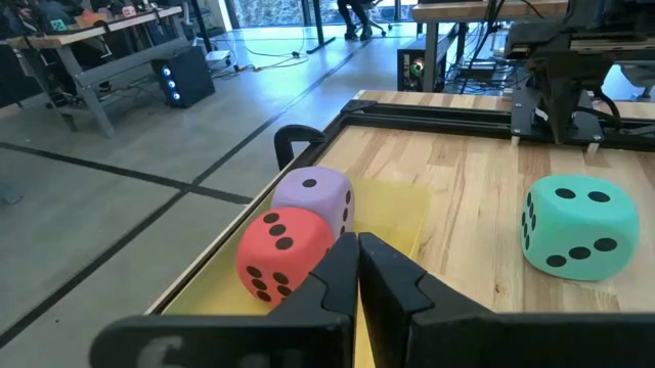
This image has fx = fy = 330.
Work out how far the surface at x=29, y=119 is from the camera's viewpoint. [m] Just the number.
3.7
Guess how far the surface at x=182, y=84 is from the lens. [m] Just the number.
3.4
Camera distance of the surface at x=78, y=231? [m] Just the number.
1.9
What depth would a depth sensor at the camera report for the surface at x=284, y=42? [m] Just the number.
5.0
What's the range from the camera to the surface at x=291, y=217? [m] Just the number.
0.3
What's the distance to the surface at x=177, y=55 from the camera position? [m] Just the number.
3.3
Find the distance between the surface at x=176, y=69 and the camera. [m] Just the number.
3.3
How much is the distance from the surface at x=284, y=42 to the surface at x=291, y=217? [m] Just the number.
5.2
